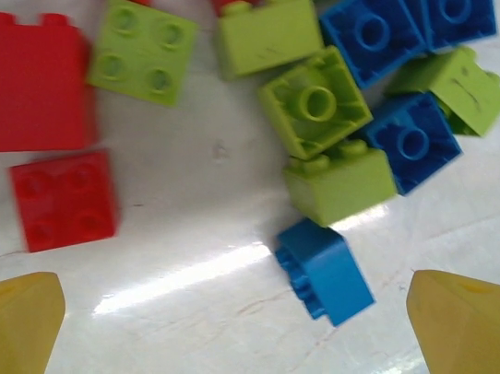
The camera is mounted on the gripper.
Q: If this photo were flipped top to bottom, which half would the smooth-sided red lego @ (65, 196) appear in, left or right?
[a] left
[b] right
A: a
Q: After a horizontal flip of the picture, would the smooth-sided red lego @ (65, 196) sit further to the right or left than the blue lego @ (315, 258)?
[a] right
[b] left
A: a
